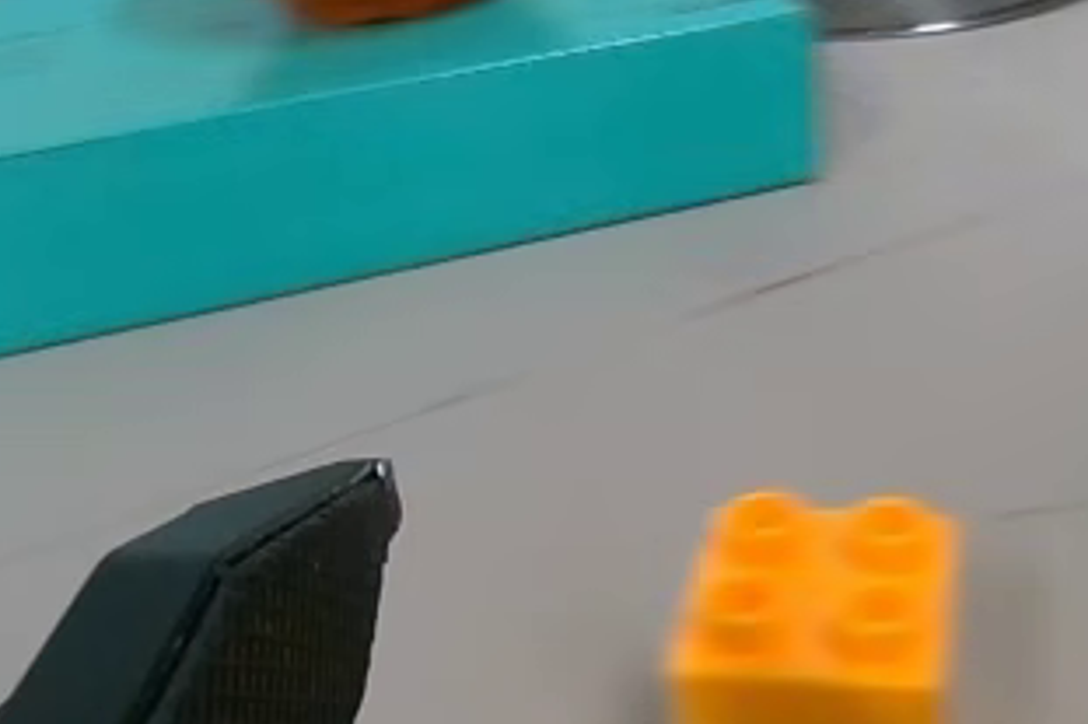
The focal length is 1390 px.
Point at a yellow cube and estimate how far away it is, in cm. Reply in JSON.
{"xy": [806, 666], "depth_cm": 15.0}
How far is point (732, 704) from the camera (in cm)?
15.3
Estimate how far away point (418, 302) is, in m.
0.315
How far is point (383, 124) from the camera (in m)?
0.308
